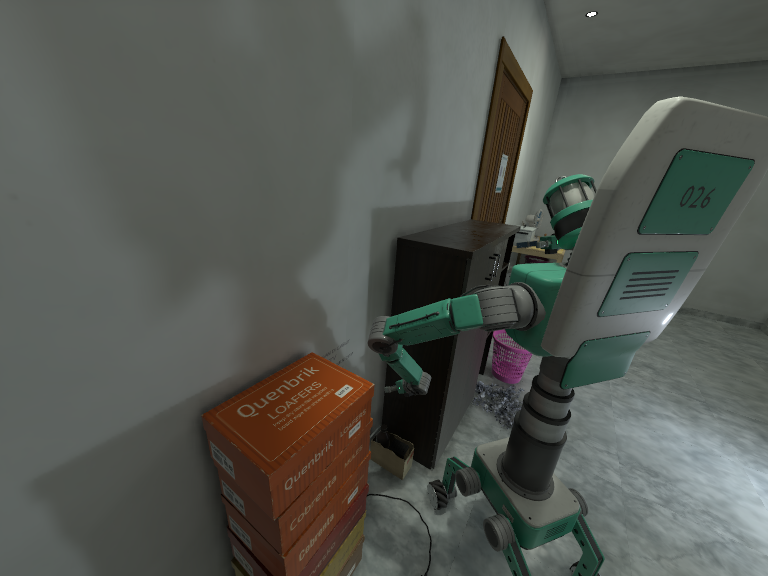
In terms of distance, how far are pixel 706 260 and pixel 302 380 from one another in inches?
42.70

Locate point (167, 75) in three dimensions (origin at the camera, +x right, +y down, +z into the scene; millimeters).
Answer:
(-371, -364, 507)

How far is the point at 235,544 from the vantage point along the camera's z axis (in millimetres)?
850

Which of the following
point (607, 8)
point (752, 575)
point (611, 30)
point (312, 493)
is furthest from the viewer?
point (611, 30)

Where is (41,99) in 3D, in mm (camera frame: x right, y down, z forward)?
(-465, -256, 402)

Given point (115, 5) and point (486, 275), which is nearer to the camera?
point (115, 5)

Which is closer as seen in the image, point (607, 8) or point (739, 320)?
point (607, 8)

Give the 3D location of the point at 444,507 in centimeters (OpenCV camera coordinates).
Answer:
(26.9, 97.5, 131.5)

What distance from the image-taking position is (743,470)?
5.423 feet

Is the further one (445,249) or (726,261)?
(726,261)

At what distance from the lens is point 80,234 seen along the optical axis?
0.466 meters

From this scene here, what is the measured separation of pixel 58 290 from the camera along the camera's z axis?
0.461 m

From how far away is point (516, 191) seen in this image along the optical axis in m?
3.265

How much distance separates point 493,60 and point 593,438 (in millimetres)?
2332

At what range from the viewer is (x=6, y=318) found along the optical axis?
424 millimetres

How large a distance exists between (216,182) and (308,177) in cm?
25.7

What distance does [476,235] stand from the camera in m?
1.452

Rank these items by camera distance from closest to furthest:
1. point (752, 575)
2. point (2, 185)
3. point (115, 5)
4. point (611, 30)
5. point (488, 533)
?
1. point (2, 185)
2. point (115, 5)
3. point (488, 533)
4. point (752, 575)
5. point (611, 30)

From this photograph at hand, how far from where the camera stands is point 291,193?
78.0 centimetres

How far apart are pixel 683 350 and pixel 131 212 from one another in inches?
165.26

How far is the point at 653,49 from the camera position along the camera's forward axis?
2.946 meters

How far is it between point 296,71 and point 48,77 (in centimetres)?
45.4

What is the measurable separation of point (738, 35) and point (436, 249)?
12.497ft
